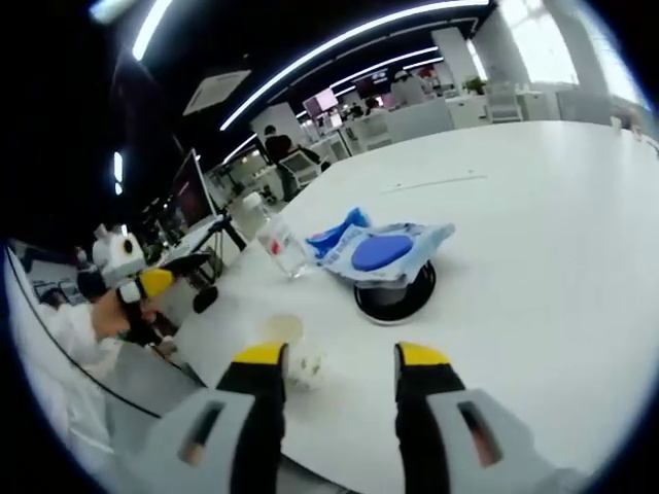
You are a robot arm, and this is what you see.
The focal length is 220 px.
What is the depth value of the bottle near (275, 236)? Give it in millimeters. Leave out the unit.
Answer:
362
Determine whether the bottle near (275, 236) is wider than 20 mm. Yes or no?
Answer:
yes
